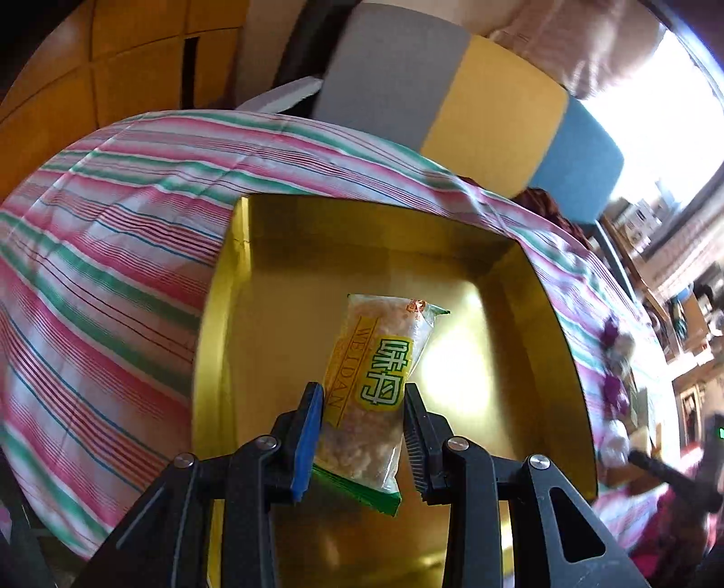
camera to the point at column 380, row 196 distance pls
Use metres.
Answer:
Roughly 0.311 metres from the viewpoint.
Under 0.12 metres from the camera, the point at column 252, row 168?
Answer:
Nope.
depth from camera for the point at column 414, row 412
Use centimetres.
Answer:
The point at column 414, row 412 sits about 9.9 centimetres away.
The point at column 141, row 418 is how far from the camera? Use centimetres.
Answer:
Its depth is about 13.4 centimetres.
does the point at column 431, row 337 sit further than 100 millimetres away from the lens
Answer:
Yep.
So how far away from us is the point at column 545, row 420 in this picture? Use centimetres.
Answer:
I'd say 21.1 centimetres.
